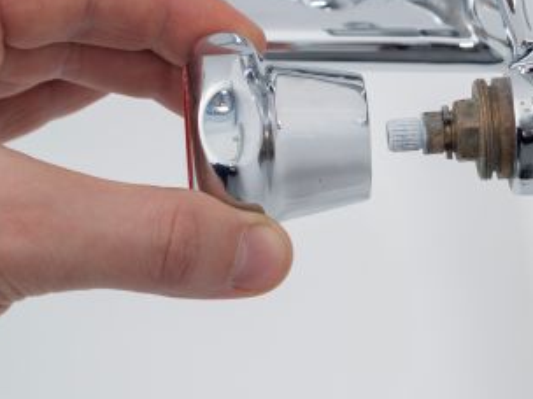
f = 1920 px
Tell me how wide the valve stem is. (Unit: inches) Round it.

1 inch.

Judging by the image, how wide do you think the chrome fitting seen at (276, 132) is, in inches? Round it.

2 inches.

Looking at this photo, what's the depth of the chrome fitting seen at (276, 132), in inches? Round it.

21 inches.

